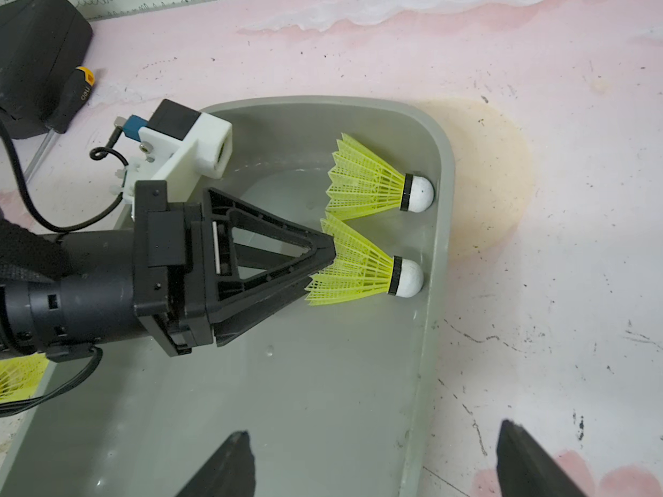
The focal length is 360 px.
1. Measure how far the near-end shuttlecock near (364, 272) is from the gripper's fingertips. Use centimeters.
About 15.3 cm from the near-end shuttlecock near (364, 272).
2. Give me the range from the camera to the neon-yellow shuttlecock near (4, 381). Use centimeters.
Somewhere near 31.7 cm.
3. Say whether the arm needs to shift left or right to align with the neon-yellow shuttlecock near (4, 381).
Pretty sure it's left.
